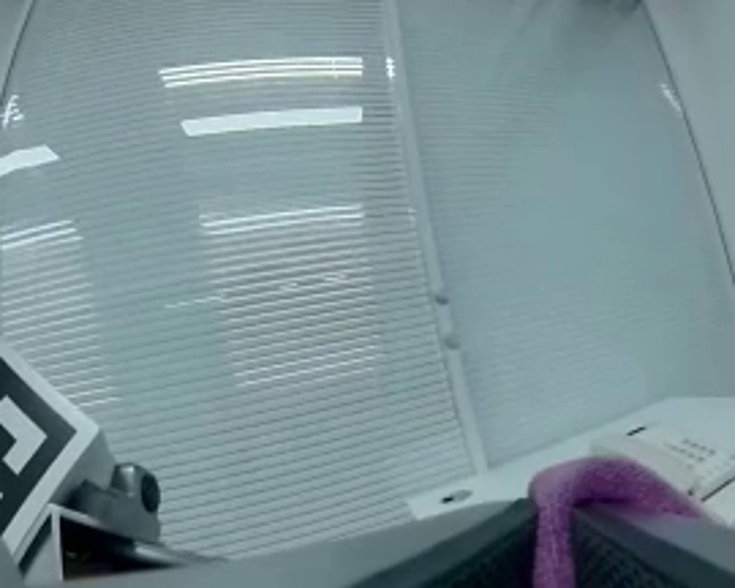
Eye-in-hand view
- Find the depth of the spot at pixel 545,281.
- 40.0 inches.
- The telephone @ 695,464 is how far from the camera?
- 16.8 inches.
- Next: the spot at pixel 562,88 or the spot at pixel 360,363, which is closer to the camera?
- The spot at pixel 360,363.
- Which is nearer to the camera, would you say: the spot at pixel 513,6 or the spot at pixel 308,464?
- The spot at pixel 308,464.
